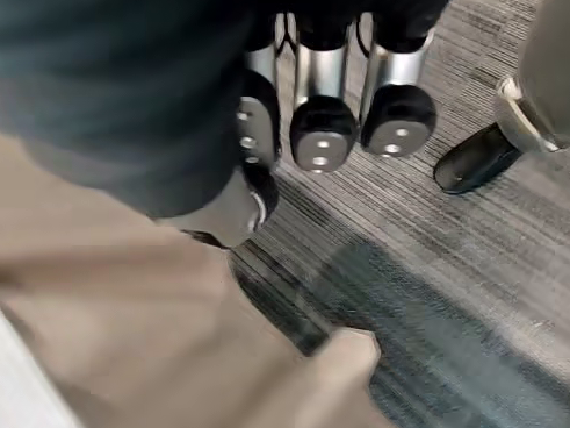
Of pixel <12, 142> and pixel <427, 220>, the one nearer the lens is pixel <12, 142>.
Seen from the camera, pixel <194, 193> lies at a depth of 8.0cm.
Pixel <348, 170> is at a depth of 58.9cm.
